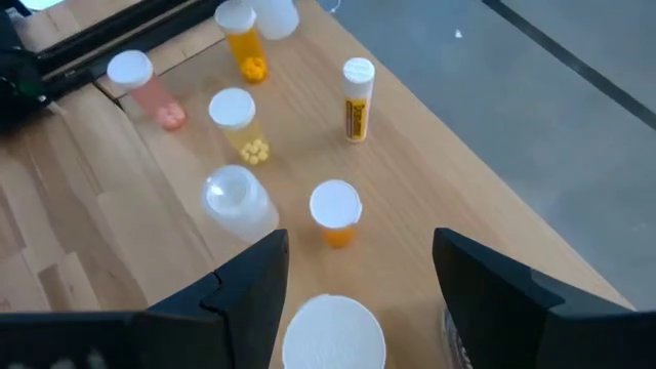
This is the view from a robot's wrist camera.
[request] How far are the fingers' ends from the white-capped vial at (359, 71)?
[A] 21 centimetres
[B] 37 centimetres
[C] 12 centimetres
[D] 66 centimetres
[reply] [C] 12 centimetres
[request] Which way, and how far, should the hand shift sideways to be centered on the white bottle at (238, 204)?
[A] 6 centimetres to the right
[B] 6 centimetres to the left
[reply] [B] 6 centimetres to the left
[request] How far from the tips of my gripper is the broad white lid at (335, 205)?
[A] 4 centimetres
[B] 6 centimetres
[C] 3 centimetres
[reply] [B] 6 centimetres
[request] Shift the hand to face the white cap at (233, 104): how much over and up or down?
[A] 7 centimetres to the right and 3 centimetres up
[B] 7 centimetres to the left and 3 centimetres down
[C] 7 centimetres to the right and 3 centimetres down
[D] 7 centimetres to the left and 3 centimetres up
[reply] [D] 7 centimetres to the left and 3 centimetres up
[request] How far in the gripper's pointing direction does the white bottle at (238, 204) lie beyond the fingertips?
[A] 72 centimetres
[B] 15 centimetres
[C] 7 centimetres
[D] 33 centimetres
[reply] [C] 7 centimetres
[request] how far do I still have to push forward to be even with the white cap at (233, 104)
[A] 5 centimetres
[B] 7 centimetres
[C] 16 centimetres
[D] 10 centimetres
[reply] [D] 10 centimetres
